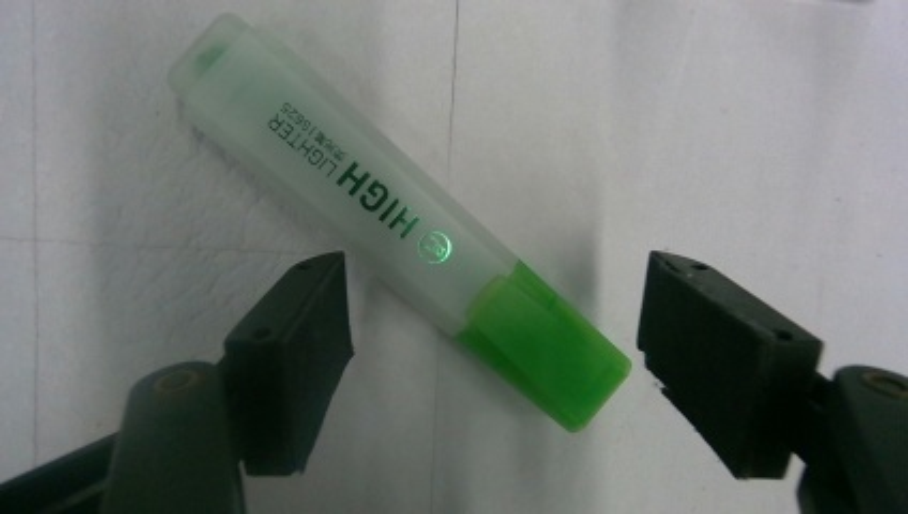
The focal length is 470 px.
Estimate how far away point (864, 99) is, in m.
0.129
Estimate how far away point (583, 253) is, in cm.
12.3
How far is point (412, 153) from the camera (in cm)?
11.4
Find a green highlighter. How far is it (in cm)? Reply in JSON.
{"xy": [260, 101], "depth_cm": 9.4}
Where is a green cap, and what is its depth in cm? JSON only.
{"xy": [527, 335], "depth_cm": 10.8}
